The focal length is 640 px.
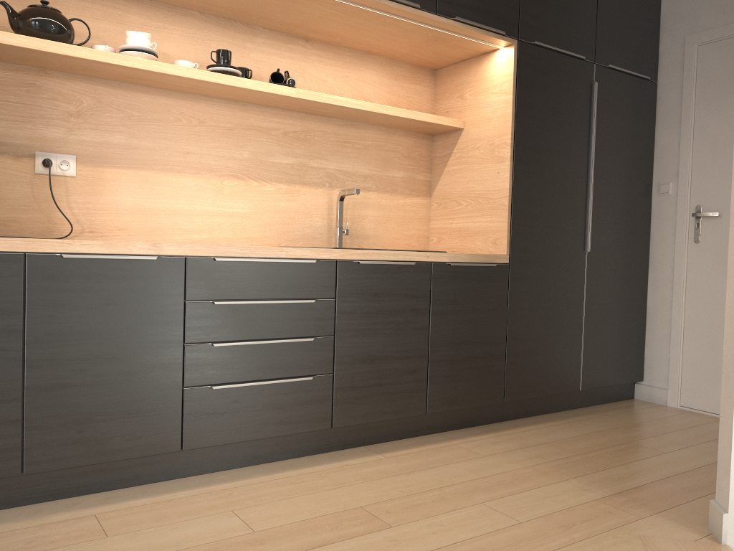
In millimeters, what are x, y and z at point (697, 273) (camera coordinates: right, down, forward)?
(1863, -10, 3579)

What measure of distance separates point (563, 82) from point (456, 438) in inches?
74.7

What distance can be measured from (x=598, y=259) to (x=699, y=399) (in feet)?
3.19

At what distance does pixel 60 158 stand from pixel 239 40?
0.97m

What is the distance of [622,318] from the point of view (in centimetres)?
369

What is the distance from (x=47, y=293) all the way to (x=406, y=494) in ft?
4.45

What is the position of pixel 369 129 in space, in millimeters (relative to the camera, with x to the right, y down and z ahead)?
(13, -768, 3347)

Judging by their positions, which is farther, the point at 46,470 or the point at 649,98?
the point at 649,98

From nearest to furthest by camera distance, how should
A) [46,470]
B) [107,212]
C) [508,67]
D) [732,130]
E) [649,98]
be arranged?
[46,470], [107,212], [508,67], [732,130], [649,98]

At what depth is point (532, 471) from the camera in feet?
8.22

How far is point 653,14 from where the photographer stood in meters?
3.72

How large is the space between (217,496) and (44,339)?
76cm

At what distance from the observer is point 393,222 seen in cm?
346

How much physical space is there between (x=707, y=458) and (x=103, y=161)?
284cm

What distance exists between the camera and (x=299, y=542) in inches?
71.9

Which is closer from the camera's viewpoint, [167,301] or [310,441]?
[167,301]

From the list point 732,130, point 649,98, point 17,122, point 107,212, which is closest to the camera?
point 17,122

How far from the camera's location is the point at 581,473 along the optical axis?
98.3 inches

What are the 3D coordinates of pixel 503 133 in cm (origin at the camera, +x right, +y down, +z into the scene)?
(68, -70, 315)

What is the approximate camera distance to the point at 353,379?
2.65 m

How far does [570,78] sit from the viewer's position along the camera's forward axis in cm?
334

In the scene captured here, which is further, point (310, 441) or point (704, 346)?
point (704, 346)

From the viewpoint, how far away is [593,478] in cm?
244
